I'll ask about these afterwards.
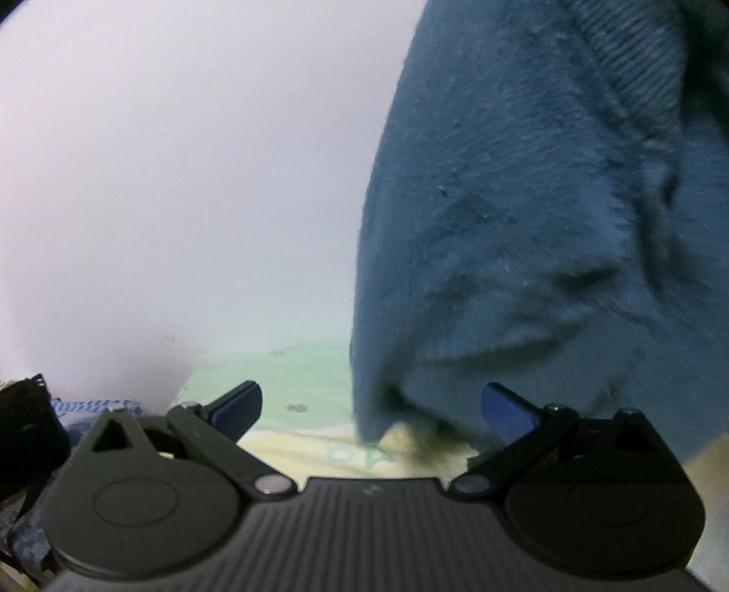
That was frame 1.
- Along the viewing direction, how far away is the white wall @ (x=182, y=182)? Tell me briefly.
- Roughly 20.2 in.
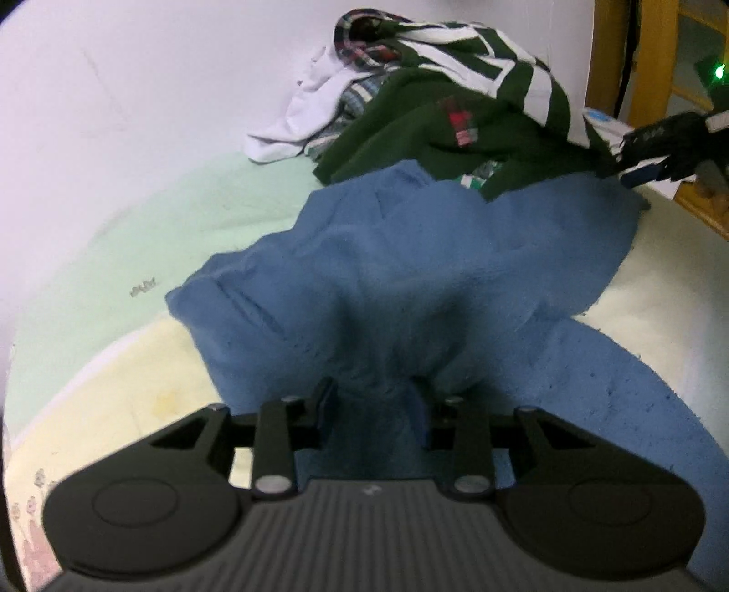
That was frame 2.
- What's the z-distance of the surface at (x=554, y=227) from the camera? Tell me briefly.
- Maybe 9.1 in.
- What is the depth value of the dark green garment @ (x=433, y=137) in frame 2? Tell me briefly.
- 10.8 in, roughly.
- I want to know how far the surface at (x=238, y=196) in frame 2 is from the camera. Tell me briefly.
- Around 13.4 in.
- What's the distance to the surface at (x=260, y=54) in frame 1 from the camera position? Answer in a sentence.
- That's 17.8 in.
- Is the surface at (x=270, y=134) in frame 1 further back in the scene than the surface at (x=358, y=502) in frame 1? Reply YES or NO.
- YES
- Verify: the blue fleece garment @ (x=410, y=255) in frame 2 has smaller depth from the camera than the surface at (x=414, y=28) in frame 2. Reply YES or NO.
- YES
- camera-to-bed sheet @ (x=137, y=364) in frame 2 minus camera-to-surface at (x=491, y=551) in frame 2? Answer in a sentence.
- The gap is 6.5 in.
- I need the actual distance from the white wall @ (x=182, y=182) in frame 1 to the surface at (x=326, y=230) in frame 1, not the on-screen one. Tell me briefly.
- Approximately 11.1 in.
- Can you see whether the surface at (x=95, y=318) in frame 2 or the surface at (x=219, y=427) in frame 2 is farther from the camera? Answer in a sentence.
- That's the surface at (x=95, y=318) in frame 2.
